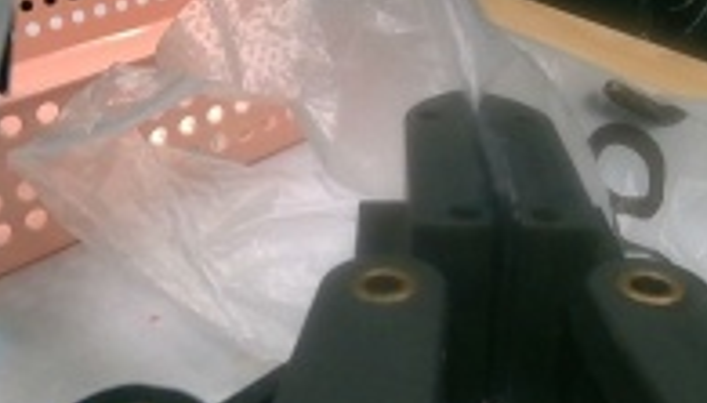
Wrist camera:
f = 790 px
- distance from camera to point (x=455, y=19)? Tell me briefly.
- 14.7 centimetres, roughly.
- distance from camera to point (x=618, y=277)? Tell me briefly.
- 7.4 centimetres, roughly.
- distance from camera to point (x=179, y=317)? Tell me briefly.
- 32.2 centimetres, roughly.
